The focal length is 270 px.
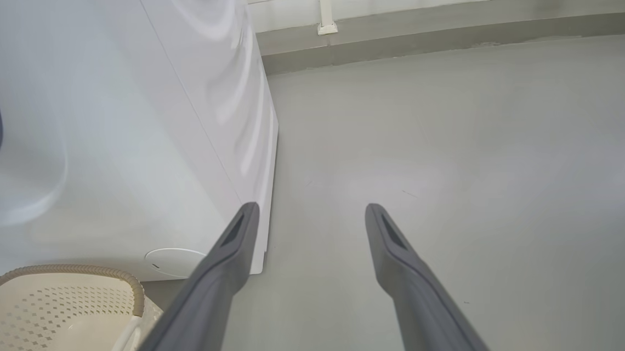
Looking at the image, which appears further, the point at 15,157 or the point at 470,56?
the point at 470,56

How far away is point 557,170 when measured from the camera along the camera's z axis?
22.31 inches

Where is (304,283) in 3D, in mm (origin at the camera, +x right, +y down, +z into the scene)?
(-15, 189, 458)

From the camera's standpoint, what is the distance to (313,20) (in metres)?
1.102

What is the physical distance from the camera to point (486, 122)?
69.8 cm

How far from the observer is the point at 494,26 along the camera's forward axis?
3.045ft

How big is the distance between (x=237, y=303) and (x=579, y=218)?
633 millimetres

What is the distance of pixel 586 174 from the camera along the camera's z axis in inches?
21.54

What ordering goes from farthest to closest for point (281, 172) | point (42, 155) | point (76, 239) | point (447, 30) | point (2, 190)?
point (447, 30) > point (281, 172) > point (76, 239) > point (2, 190) > point (42, 155)

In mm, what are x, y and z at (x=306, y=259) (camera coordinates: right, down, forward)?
(-13, 155, 491)

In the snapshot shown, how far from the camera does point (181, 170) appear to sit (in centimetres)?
26.4

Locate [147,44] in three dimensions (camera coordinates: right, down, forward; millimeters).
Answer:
(-132, -105, 213)

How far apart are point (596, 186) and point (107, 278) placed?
882 millimetres

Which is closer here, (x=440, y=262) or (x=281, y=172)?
(x=440, y=262)

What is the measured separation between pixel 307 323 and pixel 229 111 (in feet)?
1.130

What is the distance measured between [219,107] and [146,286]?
0.369m

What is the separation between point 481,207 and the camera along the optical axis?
0.525 m

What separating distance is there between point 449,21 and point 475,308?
977 mm

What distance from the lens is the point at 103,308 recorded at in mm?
436

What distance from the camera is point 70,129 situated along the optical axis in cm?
22.6

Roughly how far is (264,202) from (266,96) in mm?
281

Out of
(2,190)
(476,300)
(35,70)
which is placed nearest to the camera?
(35,70)
